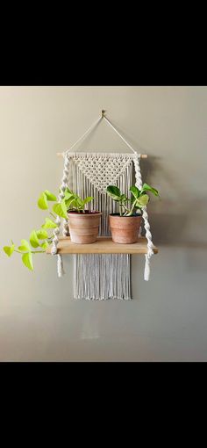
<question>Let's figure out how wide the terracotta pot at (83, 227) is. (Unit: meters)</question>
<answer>0.115 metres</answer>
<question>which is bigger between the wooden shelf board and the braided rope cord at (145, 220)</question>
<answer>the braided rope cord</answer>
